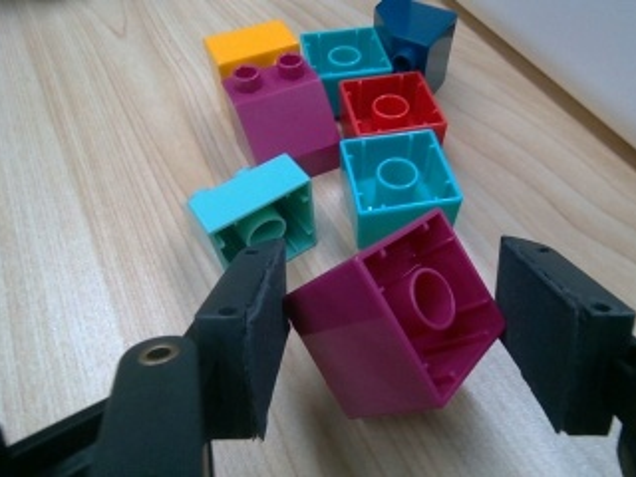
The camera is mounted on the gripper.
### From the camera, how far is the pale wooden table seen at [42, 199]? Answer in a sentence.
In camera coordinates, the pale wooden table seen at [42, 199] has a depth of 16.4cm.

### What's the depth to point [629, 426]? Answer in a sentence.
The camera's distance to point [629, 426] comes out to 6.1cm.

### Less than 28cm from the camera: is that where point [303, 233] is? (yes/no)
Yes

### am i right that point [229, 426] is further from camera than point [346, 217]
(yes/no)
No

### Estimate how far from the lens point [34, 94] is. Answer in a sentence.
Point [34, 94] lies at roughly 20.1cm from the camera.

